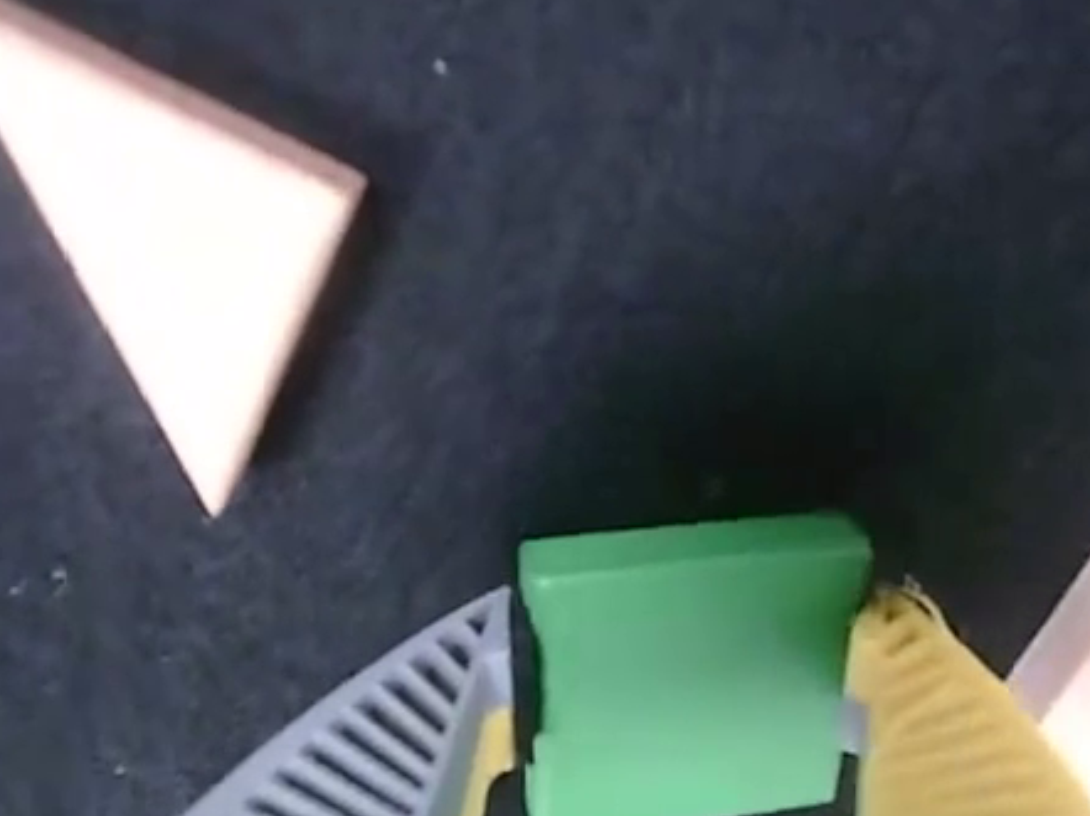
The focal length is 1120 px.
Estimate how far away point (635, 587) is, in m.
0.108
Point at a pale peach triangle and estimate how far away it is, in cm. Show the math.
Position in the image: (163, 225)
Edge pixels: (62, 251), (278, 131)
Span in the image = sqrt((278 - 62)^2 + (251 - 131)^2) = 247 px
Real span ≈ 2.1 cm
Depth = focal length * real span / span in the image = 1120 * 2.1 / 247 = 9.5 cm
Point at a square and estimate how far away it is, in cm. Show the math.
Position in the image: (689, 701)
Edge pixels: (537, 694), (844, 665)
Span in the image = sqrt((844 - 537)^2 + (694 - 665)^2) = 308 px
Real span ≈ 3.2 cm
Depth = focal length * real span / span in the image = 1120 * 3.2 / 308 = 11.6 cm
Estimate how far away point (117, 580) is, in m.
0.118
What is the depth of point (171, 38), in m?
0.094
